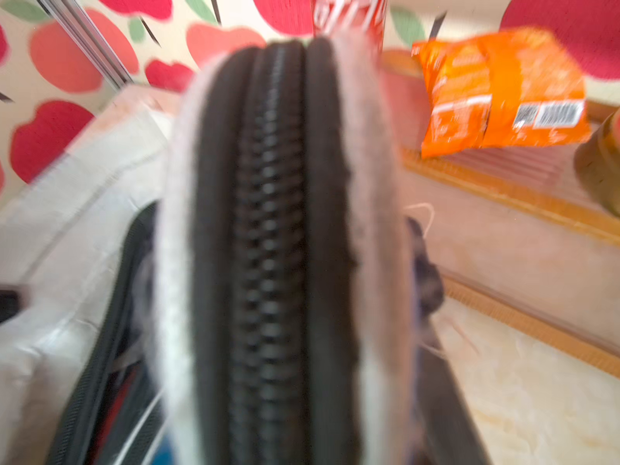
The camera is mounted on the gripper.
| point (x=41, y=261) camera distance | 15.1 centimetres |
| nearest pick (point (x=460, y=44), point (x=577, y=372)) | Point (x=460, y=44) |
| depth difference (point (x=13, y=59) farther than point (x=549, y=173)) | 24.1 centimetres |
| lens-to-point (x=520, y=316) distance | 30.3 centimetres |
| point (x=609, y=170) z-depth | 19.5 centimetres |
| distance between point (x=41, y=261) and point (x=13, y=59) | 57.6 centimetres |
